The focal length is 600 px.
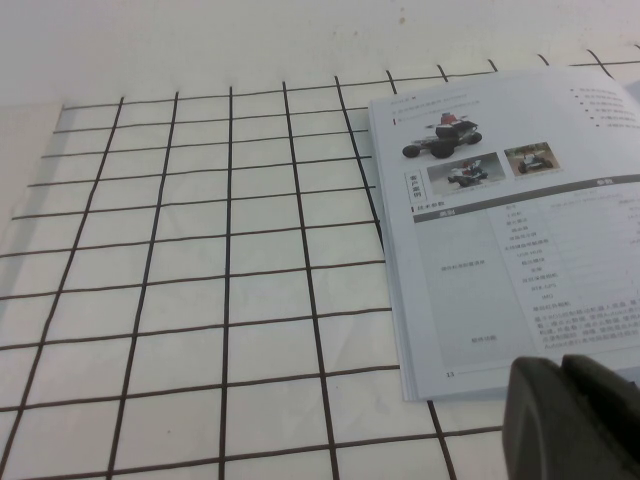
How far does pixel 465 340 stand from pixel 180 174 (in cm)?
24.9

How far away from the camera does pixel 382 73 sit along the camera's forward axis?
0.561m

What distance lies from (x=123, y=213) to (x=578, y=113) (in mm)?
325

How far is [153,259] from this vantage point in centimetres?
37.9

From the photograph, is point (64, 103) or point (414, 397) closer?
point (414, 397)

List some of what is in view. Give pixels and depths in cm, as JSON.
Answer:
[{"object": "book", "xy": [501, 220], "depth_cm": 36.1}]

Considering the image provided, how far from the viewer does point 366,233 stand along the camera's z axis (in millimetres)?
387

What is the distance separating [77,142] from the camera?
0.491m

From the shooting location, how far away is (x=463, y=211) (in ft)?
1.230

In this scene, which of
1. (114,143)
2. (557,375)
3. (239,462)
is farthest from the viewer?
(114,143)

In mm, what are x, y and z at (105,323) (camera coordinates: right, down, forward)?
(-118, 42, 339)

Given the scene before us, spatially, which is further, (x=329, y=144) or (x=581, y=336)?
(x=329, y=144)

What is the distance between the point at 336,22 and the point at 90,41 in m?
0.210

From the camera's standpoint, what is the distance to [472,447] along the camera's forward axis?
0.270 metres

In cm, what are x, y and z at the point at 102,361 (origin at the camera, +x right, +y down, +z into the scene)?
(-11.2, 6.0, 31.9)

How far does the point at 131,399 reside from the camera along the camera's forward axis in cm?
30.0

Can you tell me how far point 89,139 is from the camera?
1.622 ft

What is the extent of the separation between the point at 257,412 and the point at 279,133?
263 millimetres
